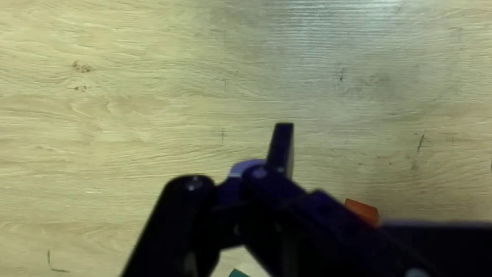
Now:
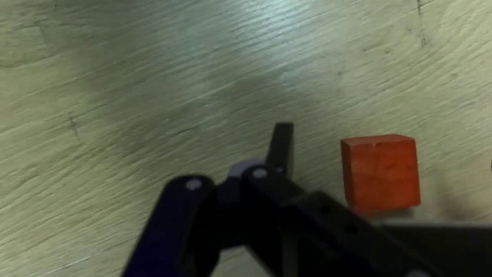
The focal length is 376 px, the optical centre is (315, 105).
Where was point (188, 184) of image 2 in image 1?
on the gripper
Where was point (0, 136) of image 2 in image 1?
[188, 129]
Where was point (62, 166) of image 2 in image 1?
[210, 155]
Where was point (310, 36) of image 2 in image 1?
[354, 141]
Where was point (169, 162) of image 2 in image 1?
hidden
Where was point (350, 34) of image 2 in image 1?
[375, 148]
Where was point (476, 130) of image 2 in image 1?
hidden
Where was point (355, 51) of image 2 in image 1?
[374, 158]
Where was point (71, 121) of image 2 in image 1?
[222, 135]
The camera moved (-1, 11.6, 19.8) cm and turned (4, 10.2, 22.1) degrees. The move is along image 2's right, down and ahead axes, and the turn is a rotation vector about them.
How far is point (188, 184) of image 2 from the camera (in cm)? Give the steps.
Match in image 1: it moves with the camera, so can't triangulate
Estimated depth ≈ 11.1 cm
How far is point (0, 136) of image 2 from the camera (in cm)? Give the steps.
Match in image 1: (188, 129)
Lens distortion: small
Without the rotation = (188, 129) rotated by (-4, -10.2, -22.1) degrees = (133, 222)
Parallax in x = 133 - 0 = 133 px
Pixels from centre = 133 - 315 = -182 px
Depth = (focal length * move right - pixels from centre * move ahead) / parallax = (376 * (-1) - (-182) * 19.8) / 133 = (-376 - (-3603.6)) / 133 = 3227.6 / 133 = 24.3 cm
